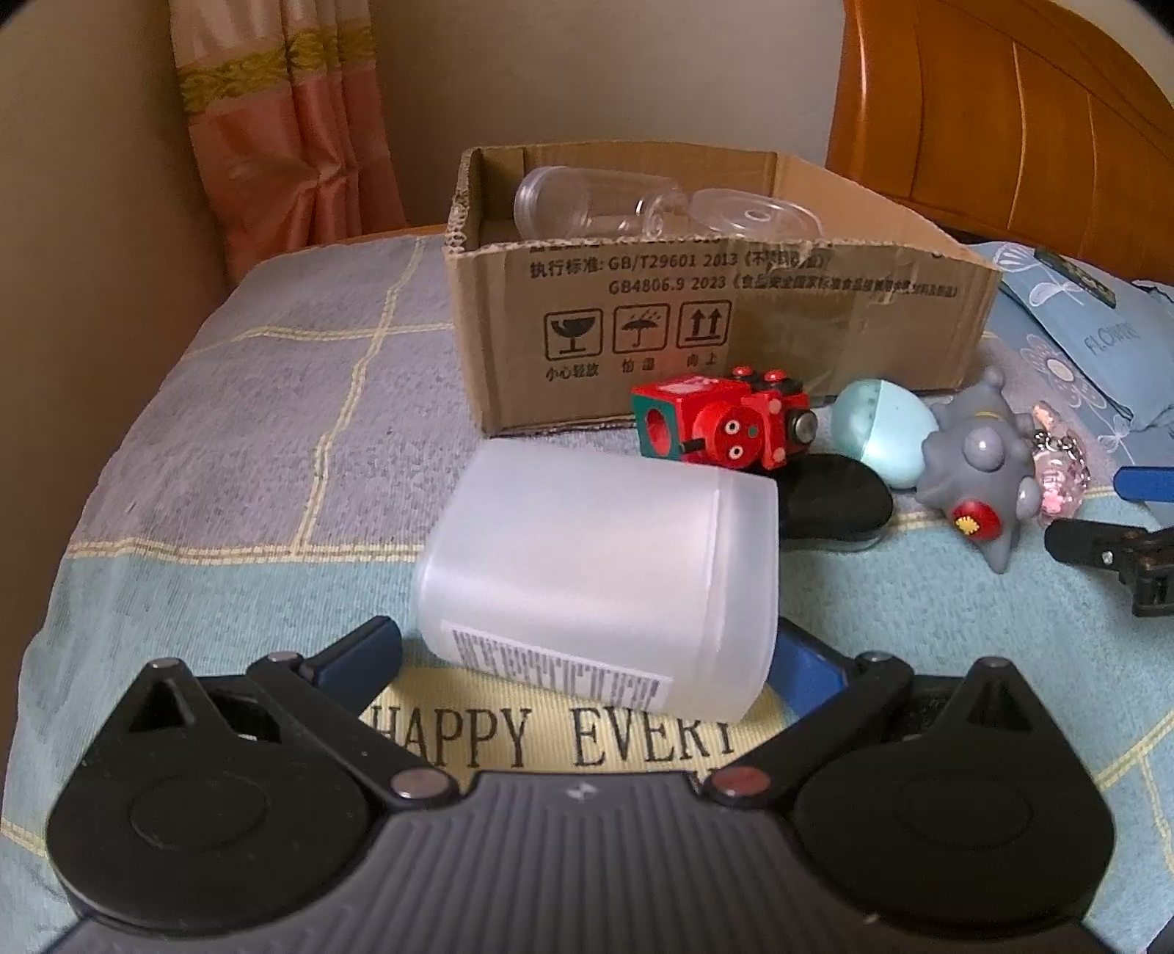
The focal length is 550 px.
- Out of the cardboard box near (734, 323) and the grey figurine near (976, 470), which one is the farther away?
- the cardboard box
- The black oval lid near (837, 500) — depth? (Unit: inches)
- 7 inches
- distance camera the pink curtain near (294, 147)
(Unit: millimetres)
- 456 millimetres
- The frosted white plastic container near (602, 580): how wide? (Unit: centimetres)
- 8 centimetres
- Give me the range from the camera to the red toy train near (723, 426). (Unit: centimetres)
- 16 centimetres
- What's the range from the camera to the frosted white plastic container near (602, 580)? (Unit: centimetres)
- 12 centimetres
